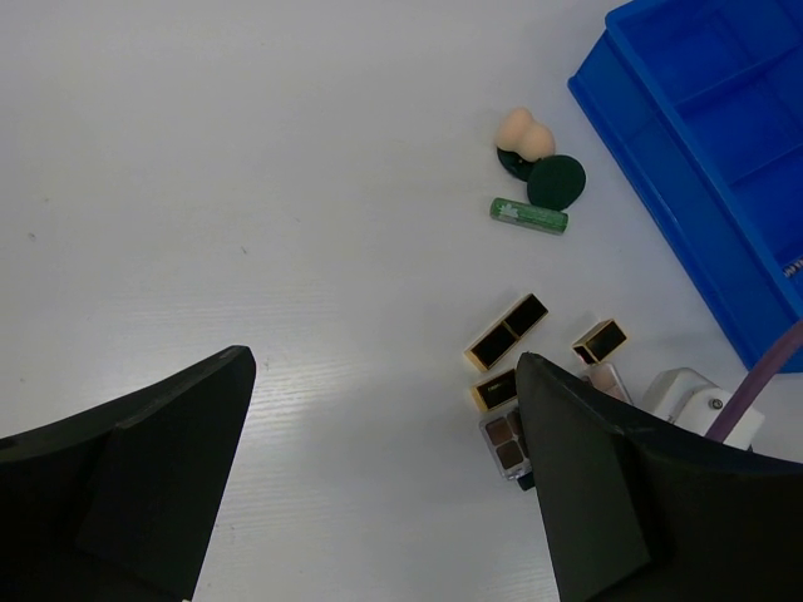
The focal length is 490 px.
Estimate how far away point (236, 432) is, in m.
0.139
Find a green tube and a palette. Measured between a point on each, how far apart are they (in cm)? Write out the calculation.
Green tube: pixel (508, 212), depth ≈ 43.4 cm
Palette: pixel (503, 433), depth ≈ 40.7 cm
Difference in the image plane ≈ 18.8 cm
Depth difference = 43.4 − 40.7 = 2.7 cm
Total distance = √(difference in the image plane² + depth difference²) = √(18.8² + 2.7²) = 19.0 cm
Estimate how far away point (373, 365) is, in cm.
40.9
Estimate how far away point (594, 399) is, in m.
0.102
